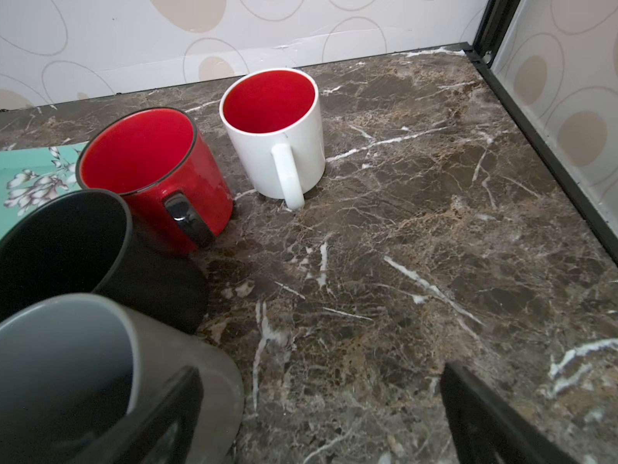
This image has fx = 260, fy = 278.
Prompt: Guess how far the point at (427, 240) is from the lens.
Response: 22 centimetres, roughly.

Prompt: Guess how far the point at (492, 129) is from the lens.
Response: 28 centimetres, roughly.

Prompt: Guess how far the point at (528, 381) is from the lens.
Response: 17 centimetres, roughly.

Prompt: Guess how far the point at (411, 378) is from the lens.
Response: 18 centimetres, roughly.

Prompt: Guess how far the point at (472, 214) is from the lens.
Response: 23 centimetres, roughly.

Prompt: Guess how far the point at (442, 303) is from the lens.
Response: 20 centimetres, roughly.

